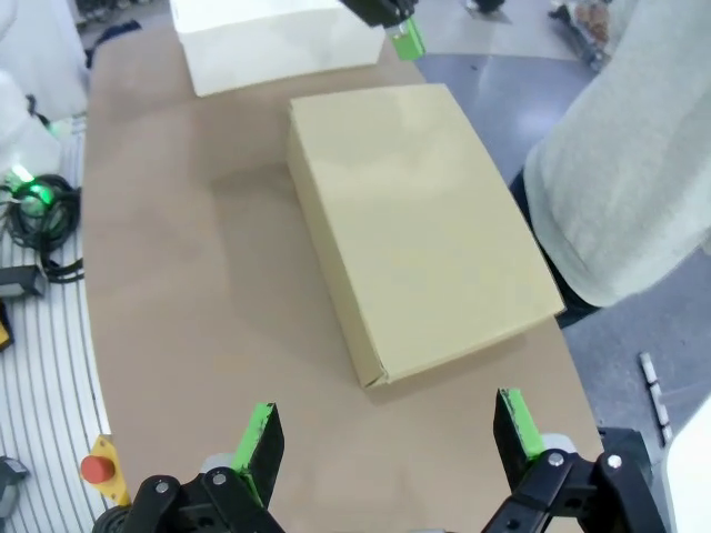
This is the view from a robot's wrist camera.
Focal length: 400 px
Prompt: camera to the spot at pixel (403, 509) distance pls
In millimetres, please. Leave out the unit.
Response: 407

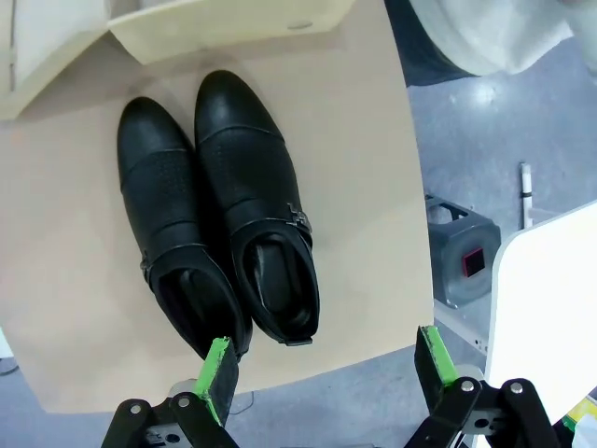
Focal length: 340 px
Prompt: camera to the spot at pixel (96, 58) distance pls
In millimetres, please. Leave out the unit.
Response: 293

